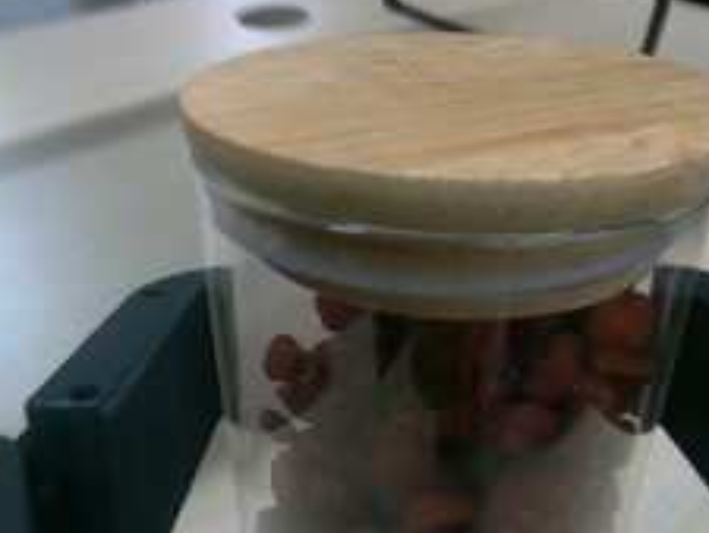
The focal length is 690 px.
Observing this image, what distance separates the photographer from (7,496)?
0.194 ft

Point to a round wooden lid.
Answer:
(464, 121)

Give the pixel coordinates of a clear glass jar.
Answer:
(442, 462)

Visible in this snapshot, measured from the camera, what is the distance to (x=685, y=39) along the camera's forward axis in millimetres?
420

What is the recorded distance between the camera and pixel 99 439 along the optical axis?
6.8 cm

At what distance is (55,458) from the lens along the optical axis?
0.069 m

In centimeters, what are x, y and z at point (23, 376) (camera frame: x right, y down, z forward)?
(-10.1, 3.4, 21.3)

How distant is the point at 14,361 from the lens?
218 millimetres

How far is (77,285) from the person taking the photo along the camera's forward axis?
0.245 m

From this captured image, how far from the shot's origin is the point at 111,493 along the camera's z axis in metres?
0.069

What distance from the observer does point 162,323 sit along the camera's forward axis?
8.4cm

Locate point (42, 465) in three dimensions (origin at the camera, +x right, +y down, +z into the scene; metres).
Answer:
(-0.031, 0.020, 0.069)
